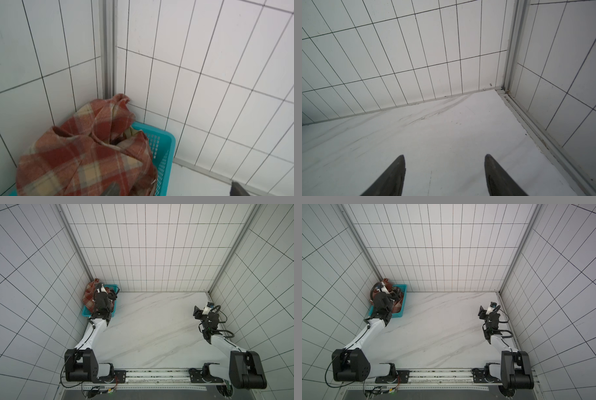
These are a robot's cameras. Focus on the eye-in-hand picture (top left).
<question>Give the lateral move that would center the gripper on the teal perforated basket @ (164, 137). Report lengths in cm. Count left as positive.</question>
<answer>1.0</answer>
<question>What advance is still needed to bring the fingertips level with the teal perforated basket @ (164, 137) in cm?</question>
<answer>28.5</answer>
